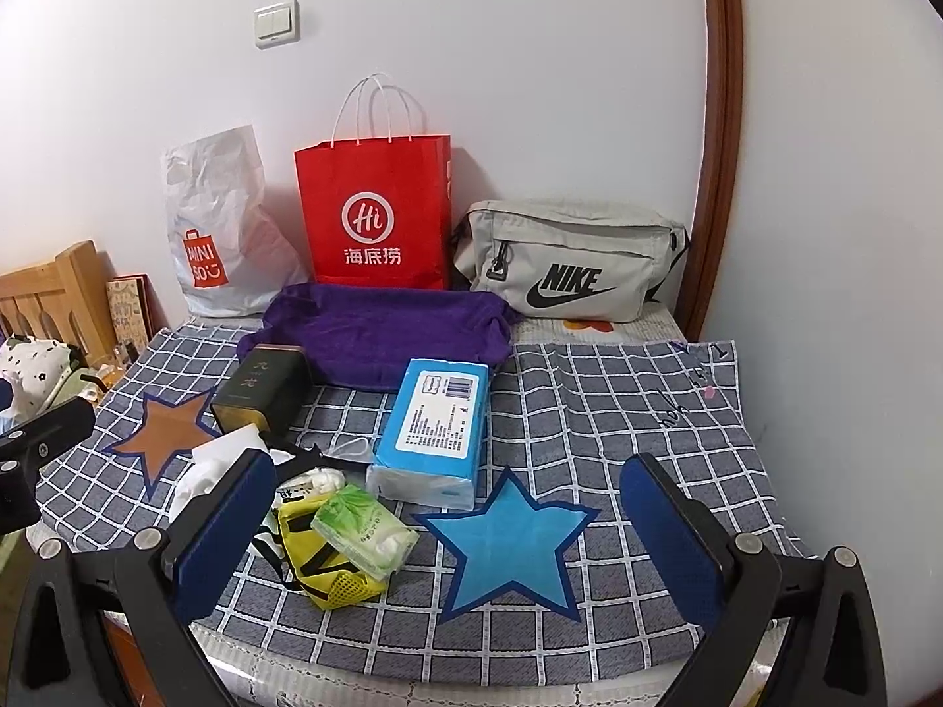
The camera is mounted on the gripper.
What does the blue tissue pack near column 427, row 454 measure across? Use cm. Roughly 9.0 cm
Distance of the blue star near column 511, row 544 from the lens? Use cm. Roughly 32.0 cm
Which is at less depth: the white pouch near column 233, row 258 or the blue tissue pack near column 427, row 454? The blue tissue pack
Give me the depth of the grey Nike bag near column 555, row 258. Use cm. Roughly 59.5 cm
